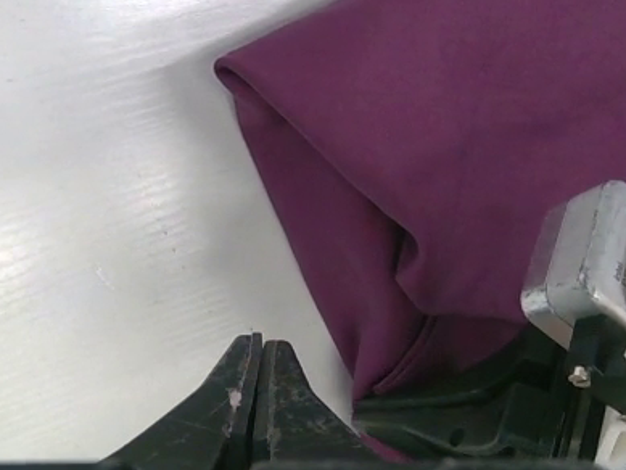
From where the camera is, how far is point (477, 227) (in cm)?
28.5

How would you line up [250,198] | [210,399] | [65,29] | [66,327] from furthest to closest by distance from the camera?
[250,198], [66,327], [65,29], [210,399]

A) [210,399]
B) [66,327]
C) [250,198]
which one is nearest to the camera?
[210,399]

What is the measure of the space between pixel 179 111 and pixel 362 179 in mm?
77

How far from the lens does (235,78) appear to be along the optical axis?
0.24m

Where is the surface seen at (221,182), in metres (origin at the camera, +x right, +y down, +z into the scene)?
(-0.039, -0.022, 0.265)

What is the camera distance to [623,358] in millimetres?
159

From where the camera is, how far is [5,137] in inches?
8.65

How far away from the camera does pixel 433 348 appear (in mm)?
285

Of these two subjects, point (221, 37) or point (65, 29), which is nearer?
point (65, 29)

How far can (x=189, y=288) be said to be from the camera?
26.9 cm

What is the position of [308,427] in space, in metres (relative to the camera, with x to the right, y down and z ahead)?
(-0.001, 0.027, 0.088)

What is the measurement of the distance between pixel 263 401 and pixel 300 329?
0.674ft

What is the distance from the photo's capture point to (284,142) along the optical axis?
25.9 cm

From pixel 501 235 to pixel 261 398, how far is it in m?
0.22

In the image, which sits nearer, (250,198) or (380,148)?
(380,148)

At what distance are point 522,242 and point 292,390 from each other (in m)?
0.22

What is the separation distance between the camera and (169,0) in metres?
0.24

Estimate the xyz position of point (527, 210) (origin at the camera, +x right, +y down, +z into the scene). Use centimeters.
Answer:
(10.1, -1.1, 30.2)

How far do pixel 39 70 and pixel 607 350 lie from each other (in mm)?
200

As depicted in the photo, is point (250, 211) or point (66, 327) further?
point (250, 211)

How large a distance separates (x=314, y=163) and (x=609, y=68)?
0.18 meters

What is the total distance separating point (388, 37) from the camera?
25.1 cm
